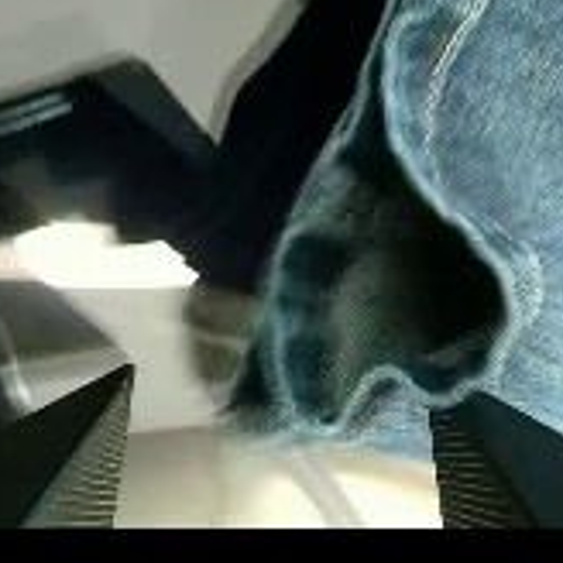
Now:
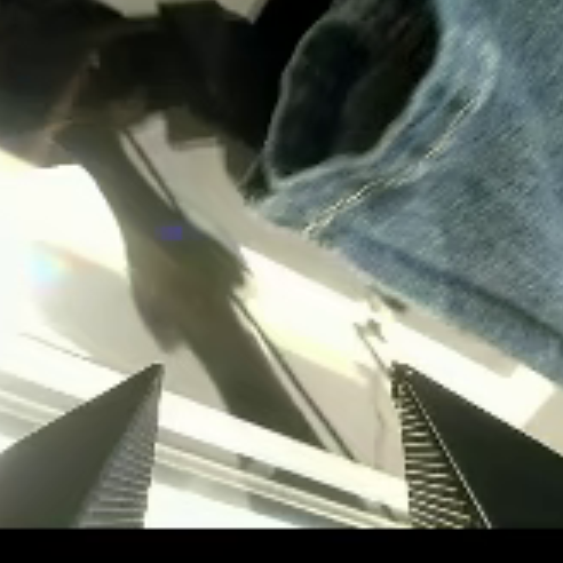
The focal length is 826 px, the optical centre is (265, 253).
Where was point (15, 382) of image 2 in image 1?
out of view
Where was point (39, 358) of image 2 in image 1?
out of view
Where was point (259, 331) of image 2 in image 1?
out of view
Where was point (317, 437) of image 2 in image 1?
out of view
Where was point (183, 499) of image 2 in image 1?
out of view
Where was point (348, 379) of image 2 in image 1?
out of view
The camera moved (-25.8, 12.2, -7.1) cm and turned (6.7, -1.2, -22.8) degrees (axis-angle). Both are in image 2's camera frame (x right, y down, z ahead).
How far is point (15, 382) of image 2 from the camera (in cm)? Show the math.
Same point in image 1: out of view, so can't triangulate
Depth by eye: about 24.8 cm
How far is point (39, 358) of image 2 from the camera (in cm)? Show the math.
Same point in image 1: out of view, so can't triangulate
Depth by eye: about 24.6 cm
